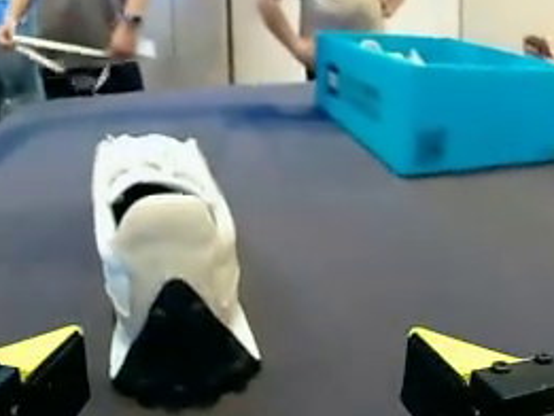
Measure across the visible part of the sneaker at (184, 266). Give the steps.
Physical size: about 7.7 cm
Opposite edges: (102, 276), (239, 261)
Size in the image = sqrt((239 - 102)^2 + (276 - 261)^2) = 138 px
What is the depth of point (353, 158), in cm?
59.6
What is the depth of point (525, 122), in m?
0.533
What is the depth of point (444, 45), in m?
0.848
